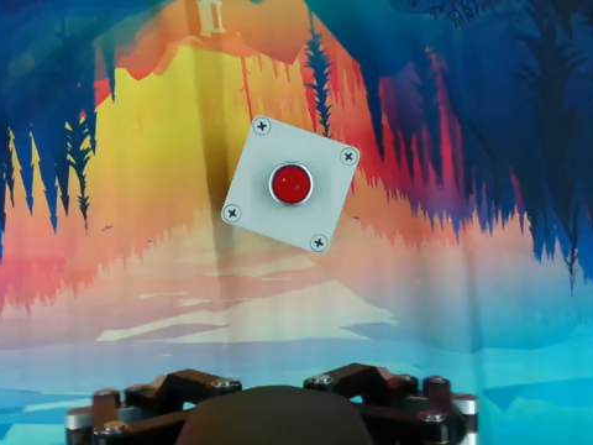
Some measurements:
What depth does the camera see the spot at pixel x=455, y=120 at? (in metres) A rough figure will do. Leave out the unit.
0.45
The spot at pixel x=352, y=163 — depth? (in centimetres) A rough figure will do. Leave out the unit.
36
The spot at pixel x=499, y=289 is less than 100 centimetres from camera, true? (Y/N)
Y
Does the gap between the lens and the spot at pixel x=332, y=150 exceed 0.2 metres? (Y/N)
Y
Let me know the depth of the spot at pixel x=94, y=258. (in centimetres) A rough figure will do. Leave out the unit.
43
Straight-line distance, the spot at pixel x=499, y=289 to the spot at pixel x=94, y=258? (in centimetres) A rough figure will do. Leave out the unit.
32
